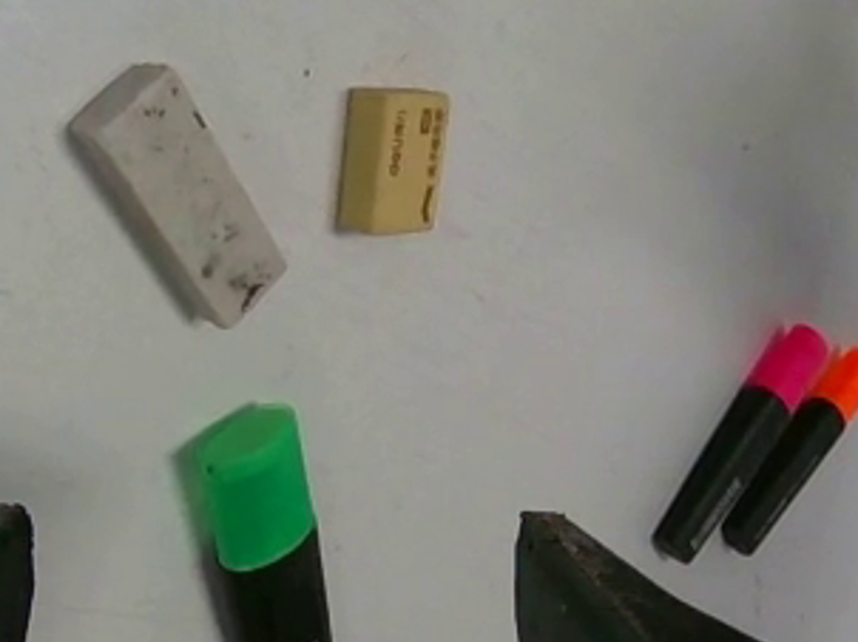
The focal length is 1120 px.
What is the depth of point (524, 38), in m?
0.286
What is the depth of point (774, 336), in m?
0.448
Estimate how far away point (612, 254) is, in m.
0.347
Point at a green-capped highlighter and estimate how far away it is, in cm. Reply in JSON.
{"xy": [257, 490], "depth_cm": 25.2}
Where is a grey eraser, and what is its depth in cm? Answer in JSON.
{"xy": [143, 134], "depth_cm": 20.7}
